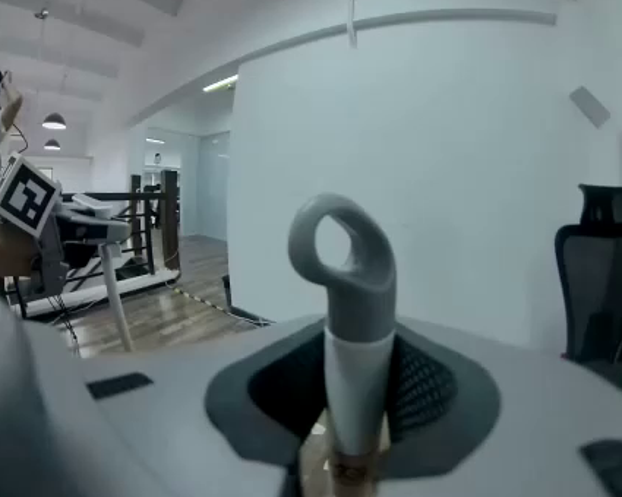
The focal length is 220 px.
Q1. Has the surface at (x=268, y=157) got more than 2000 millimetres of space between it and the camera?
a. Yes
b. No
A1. b

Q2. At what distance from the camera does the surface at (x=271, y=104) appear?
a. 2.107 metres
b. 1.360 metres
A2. b

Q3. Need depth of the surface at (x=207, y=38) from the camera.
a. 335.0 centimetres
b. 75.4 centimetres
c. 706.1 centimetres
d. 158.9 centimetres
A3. d

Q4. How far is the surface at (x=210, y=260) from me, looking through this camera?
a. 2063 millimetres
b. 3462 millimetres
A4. b

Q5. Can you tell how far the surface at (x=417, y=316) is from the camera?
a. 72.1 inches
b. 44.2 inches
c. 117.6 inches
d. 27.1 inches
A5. b

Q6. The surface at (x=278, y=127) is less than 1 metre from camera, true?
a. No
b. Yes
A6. a

